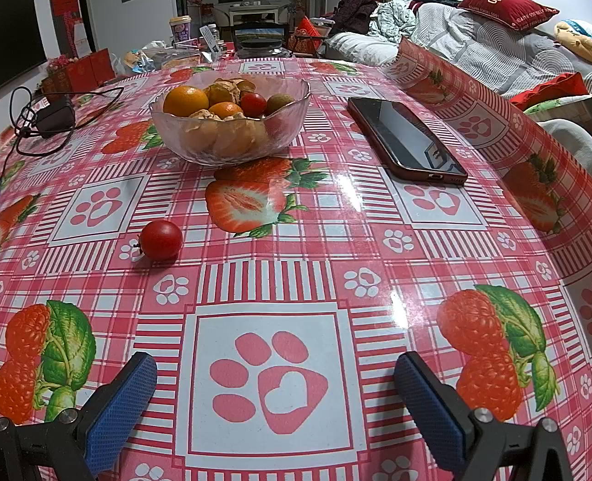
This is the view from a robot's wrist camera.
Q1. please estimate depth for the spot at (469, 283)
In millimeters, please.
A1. In this image, the depth of the spot at (469, 283) is roughly 139 mm.

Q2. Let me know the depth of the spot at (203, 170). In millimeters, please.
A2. The z-distance from the camera to the spot at (203, 170) is 196 mm.

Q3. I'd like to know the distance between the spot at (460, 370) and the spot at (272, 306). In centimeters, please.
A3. distance from the spot at (460, 370) to the spot at (272, 306) is roughly 9.5 cm

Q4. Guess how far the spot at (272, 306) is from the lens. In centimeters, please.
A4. Along the camera's viewing axis, the spot at (272, 306) is 12.4 cm out.

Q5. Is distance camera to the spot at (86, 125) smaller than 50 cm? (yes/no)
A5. Yes.

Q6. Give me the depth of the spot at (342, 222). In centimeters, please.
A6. In camera coordinates, the spot at (342, 222) has a depth of 16.3 cm.

